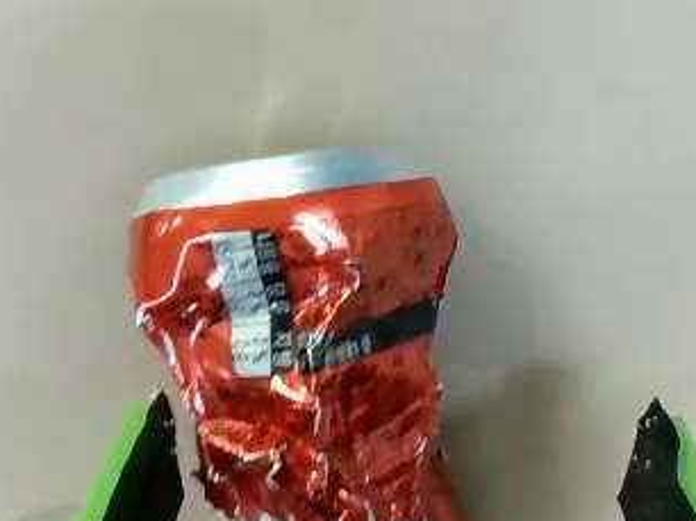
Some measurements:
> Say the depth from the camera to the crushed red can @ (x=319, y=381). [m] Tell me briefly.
0.121 meters or so.
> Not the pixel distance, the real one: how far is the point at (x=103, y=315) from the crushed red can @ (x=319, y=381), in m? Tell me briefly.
approx 0.071 meters
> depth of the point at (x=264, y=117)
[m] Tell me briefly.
I'd say 0.162 meters.
